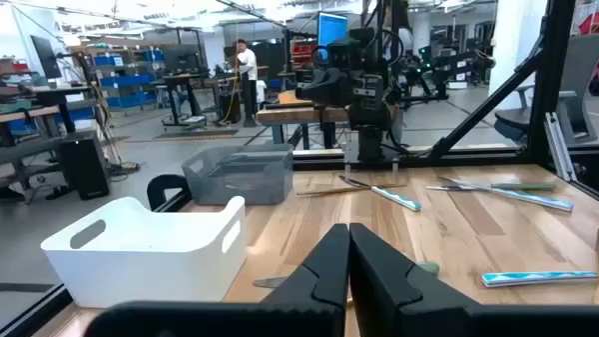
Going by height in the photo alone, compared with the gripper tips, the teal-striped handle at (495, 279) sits lower.
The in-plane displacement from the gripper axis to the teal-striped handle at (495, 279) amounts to 17.3 centimetres to the right and 15.6 centimetres down.
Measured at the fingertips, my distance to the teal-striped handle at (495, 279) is 30.0 centimetres.
